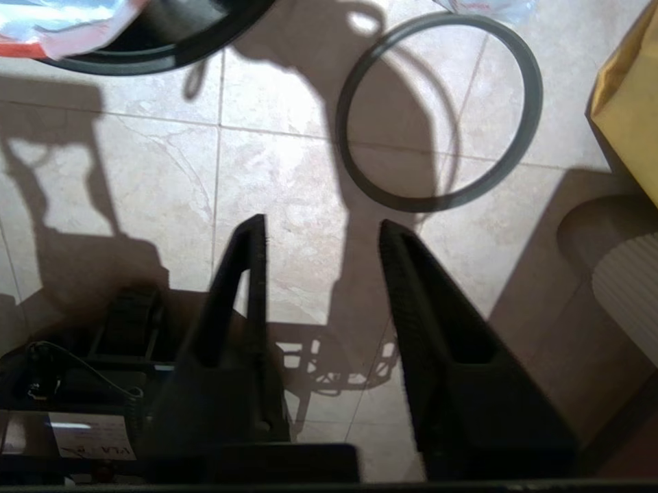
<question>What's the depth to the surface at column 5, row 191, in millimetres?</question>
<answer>565 mm</answer>
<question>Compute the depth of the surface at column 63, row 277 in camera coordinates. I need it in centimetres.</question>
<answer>65.2 cm</answer>
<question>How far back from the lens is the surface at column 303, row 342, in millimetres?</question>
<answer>781 mm</answer>
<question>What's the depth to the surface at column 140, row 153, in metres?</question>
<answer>0.556 m</answer>
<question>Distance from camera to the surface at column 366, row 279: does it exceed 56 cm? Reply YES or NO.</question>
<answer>YES</answer>
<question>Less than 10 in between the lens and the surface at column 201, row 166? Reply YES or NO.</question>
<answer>NO</answer>
